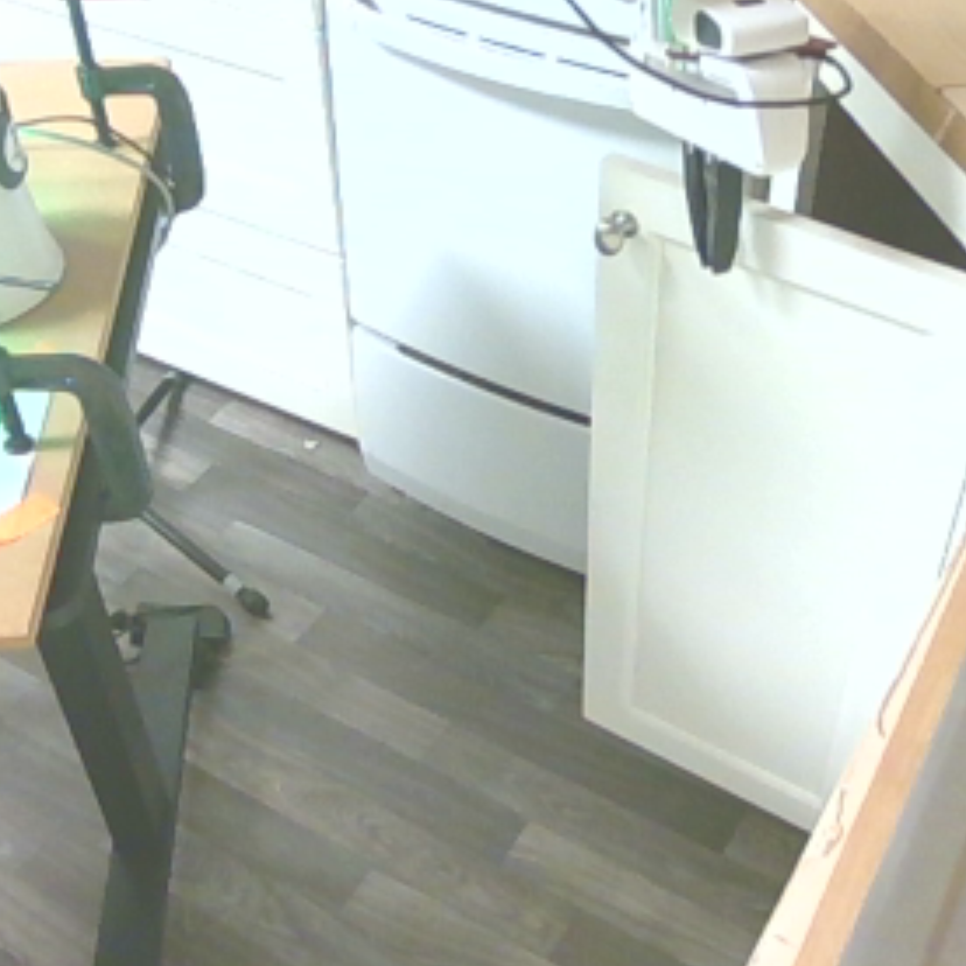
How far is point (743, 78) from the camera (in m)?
0.89
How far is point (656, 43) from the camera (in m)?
1.01
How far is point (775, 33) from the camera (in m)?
0.89
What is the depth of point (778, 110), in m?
0.90
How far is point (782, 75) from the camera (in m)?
0.90
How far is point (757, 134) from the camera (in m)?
0.90
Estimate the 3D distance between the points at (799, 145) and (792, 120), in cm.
1.8
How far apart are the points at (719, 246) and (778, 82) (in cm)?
16.4
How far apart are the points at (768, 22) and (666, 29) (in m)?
0.08
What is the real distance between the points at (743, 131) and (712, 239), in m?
0.12
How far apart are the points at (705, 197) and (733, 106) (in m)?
0.10
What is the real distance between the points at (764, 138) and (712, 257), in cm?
14.5
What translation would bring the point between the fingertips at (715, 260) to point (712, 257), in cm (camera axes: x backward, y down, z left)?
1.3, -0.2, 0.4
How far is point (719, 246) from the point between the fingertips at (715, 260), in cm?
1.8
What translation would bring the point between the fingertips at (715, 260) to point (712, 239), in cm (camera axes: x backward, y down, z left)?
2.2, -1.5, 0.4
